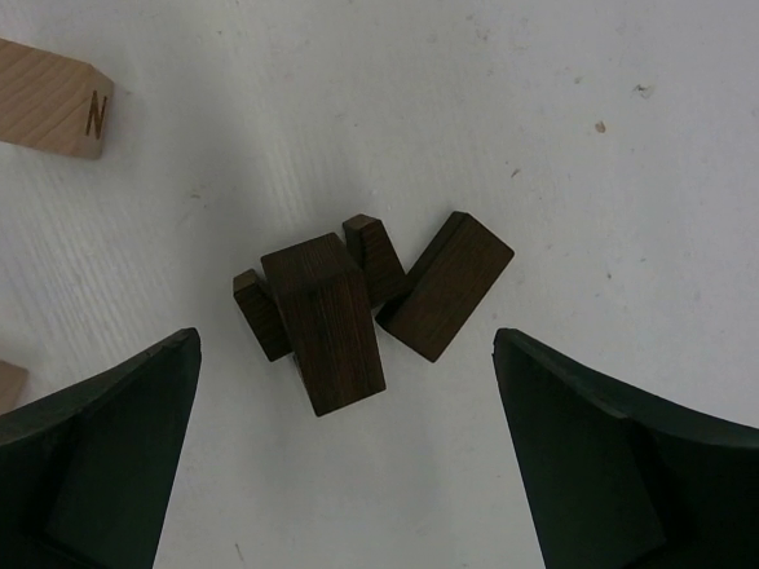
Which side edge of the image does the plain tan cube at (42,100) fail to be nearer to than the dark brown block at (464,259), left or right? right
Which way would a fan aimed from the dark brown block at (464,259) at the plain tan cube at (42,100) push the air, right or left as seen by the camera? left
Which has less clearance from the photo's top edge, the dark brown block at (464,259) or the plain tan cube at (42,100)? the plain tan cube
